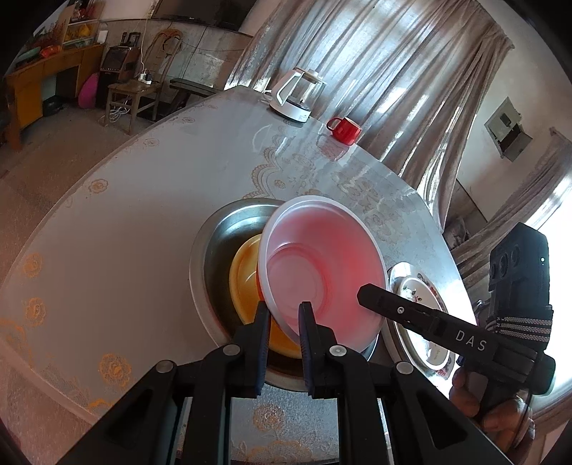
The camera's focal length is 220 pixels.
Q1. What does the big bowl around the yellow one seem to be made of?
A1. Shiny metal, likely steel

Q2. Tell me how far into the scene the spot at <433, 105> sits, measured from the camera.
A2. 123.7 cm

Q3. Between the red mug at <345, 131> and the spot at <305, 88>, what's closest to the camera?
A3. The spot at <305, 88>

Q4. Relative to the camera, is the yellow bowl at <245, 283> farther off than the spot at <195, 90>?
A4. No

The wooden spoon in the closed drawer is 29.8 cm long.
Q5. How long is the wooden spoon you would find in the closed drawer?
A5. The wooden spoon is 29.8 cm long.

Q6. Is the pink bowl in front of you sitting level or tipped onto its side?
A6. Tipped onto its side

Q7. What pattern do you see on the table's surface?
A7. It has orange-brown flower-like motifs scattered over a pale grey surface.

